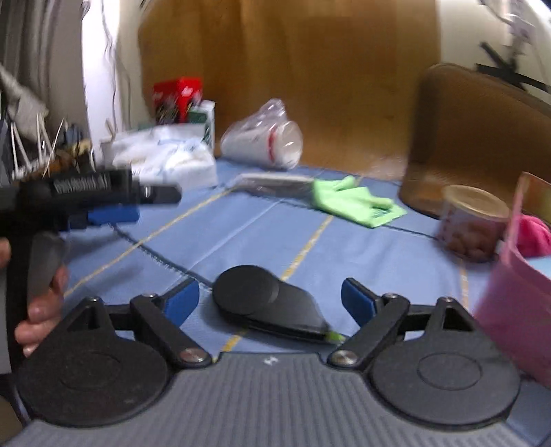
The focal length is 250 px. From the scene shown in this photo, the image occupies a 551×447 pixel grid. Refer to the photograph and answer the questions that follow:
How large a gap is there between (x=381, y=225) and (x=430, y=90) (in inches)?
10.93

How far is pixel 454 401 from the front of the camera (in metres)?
0.033

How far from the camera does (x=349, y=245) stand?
0.236m

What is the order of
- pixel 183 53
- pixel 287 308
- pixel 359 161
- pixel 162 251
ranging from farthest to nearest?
1. pixel 183 53
2. pixel 359 161
3. pixel 162 251
4. pixel 287 308

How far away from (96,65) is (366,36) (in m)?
0.773

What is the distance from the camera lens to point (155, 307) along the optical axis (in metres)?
0.077

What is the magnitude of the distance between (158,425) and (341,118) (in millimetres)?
500

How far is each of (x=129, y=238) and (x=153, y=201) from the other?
120 mm

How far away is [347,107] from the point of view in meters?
0.432

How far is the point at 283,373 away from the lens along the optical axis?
52mm

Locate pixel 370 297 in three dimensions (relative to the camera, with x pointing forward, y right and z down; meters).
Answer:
(0.095, 0.041, 0.031)

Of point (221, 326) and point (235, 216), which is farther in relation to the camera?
point (235, 216)

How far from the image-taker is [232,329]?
15.7cm

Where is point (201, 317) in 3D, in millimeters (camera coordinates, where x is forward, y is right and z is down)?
(165, -46, 66)

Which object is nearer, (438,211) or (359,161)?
(438,211)

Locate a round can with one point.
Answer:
(472, 220)

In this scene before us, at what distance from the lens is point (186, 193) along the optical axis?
35.1cm

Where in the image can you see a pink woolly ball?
(533, 234)

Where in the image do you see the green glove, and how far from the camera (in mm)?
(354,203), 298 mm

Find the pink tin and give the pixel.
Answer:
[517, 281]

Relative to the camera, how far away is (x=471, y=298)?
15.6 centimetres
